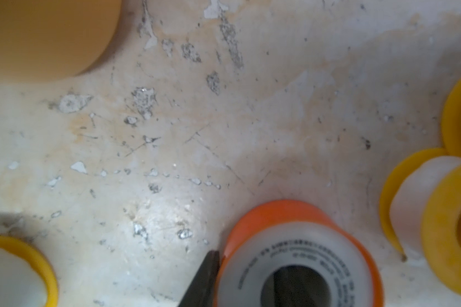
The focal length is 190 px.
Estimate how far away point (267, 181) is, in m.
0.095
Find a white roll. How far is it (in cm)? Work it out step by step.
Location: (418, 186)
Edge pixels: (400, 243), (439, 156)
Size in the image = √((439 − 400)² + (243 − 156)²) = 95 px
Actual size ≈ 4.3 cm
Depth = focal length × actual size ÷ size in the image = 190 × 4.3 ÷ 95 = 8.6 cm
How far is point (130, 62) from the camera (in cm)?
9.0
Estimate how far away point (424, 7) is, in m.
0.088
